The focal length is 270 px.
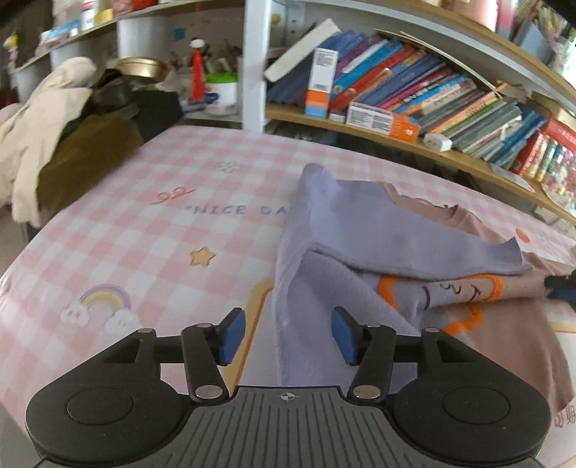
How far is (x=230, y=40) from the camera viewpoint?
0.590 meters

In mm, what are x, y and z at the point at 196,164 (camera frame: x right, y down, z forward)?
(-144, -134, 393)

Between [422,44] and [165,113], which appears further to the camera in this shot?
[165,113]

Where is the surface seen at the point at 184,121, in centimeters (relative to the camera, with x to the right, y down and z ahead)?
(-24.7, -30.5, 55.8)

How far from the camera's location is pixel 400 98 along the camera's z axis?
1.488 feet

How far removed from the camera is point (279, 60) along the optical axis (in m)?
0.386

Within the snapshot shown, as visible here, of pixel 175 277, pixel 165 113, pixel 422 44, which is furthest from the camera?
pixel 165 113

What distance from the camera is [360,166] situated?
0.434 metres

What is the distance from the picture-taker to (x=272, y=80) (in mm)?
406

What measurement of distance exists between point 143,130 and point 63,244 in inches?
11.35

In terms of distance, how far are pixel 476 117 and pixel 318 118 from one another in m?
0.349

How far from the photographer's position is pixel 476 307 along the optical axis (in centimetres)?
22.3

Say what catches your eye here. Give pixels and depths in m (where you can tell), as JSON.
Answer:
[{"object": "tablecloth", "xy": [151, 216], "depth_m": 0.299}, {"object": "pink checked counter cover", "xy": [230, 208], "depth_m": 0.319}, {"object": "lilac garment", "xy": [360, 223]}]

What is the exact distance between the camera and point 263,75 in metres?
0.418

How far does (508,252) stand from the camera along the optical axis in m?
0.247

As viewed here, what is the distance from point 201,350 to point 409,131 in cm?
52.0

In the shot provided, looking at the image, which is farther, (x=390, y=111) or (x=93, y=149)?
(x=390, y=111)

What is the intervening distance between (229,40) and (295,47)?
1.243ft
